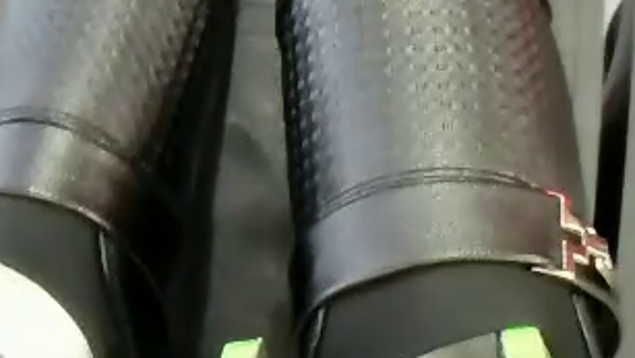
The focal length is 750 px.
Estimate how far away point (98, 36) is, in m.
0.197
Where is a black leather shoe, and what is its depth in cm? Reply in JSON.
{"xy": [431, 135], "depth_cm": 17.8}
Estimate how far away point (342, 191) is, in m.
0.178
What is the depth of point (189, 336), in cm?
23.2
